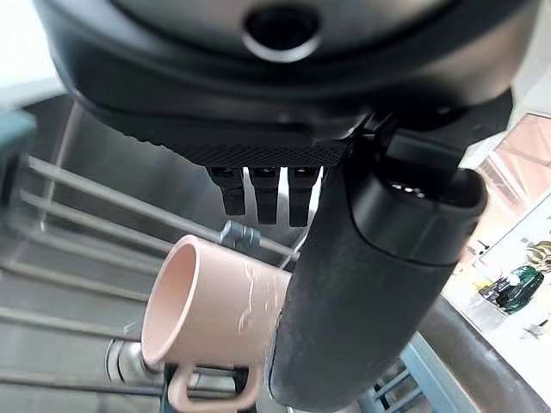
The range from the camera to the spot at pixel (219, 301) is 175 millimeters.
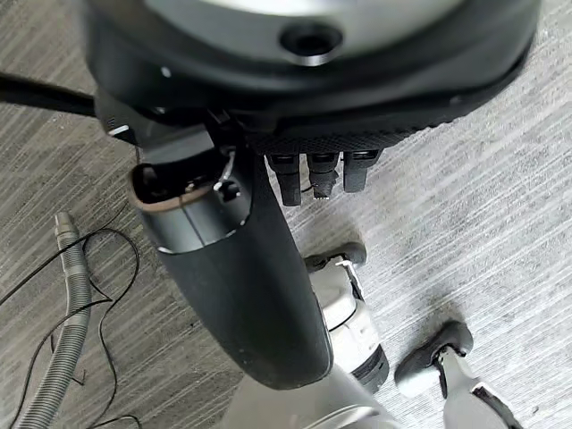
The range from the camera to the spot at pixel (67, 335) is 609 millimeters.
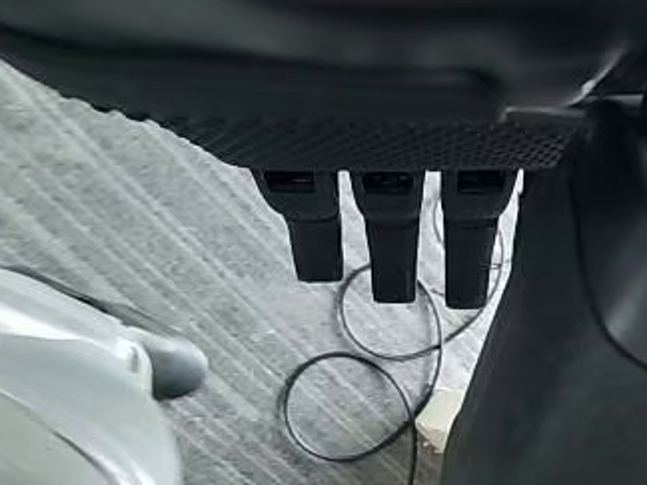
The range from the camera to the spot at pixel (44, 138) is 614 millimeters.
